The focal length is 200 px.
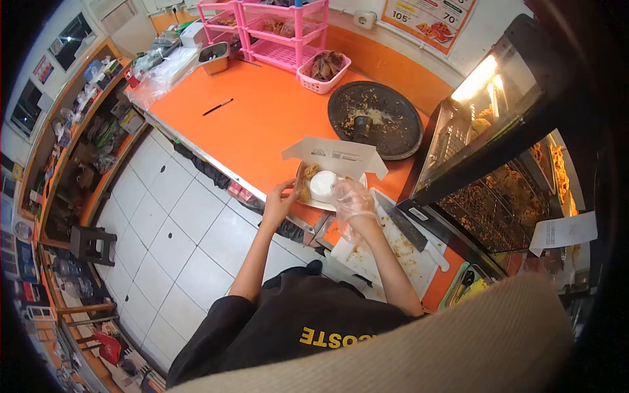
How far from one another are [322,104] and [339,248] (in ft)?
1.727

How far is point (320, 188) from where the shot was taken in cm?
56.6

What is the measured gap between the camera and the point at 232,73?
773 mm

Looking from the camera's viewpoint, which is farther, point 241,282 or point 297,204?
point 297,204

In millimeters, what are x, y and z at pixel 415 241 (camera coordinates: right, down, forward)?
(351, 142, 545)

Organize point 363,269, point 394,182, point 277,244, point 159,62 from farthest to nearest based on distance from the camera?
point 277,244
point 159,62
point 394,182
point 363,269

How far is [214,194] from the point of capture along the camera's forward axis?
4.791 feet

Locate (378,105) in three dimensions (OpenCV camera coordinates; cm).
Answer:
(28.7, -34.3, 67.0)

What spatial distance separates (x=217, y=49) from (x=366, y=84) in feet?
2.530

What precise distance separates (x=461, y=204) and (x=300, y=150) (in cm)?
50.5

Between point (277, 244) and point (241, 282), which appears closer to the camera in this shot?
point (241, 282)

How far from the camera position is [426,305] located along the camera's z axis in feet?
1.626

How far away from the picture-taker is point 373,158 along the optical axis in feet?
1.592

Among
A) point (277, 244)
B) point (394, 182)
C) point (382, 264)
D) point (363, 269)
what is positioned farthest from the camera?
point (277, 244)

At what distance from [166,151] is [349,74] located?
68.14 inches

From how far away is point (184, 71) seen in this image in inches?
28.61

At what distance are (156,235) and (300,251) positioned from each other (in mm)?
1222

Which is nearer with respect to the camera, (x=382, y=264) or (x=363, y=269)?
(x=382, y=264)

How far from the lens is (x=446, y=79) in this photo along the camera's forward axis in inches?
23.01

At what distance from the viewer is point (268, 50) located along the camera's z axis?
0.773m

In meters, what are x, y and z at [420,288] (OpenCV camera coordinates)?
(0.377, 0.297, 0.516)

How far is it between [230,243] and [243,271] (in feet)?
3.644

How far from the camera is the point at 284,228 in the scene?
4.160 ft
